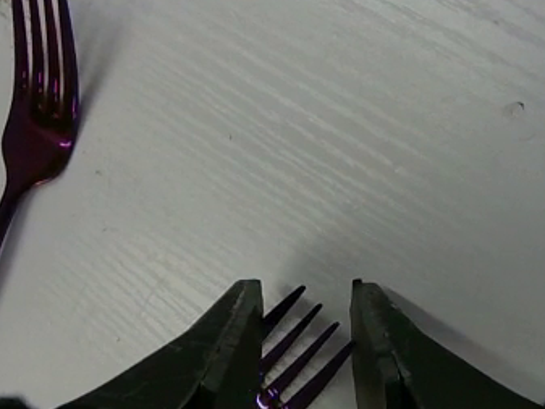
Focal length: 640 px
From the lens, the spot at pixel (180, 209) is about 16.7 cm away.
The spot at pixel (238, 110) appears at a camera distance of 15.9 cm.
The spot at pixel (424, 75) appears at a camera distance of 14.1 cm.
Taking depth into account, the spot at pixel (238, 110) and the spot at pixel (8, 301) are 9.3 cm apart.
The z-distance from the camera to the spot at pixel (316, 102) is 15.1 cm.
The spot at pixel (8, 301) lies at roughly 19.2 cm from the camera.
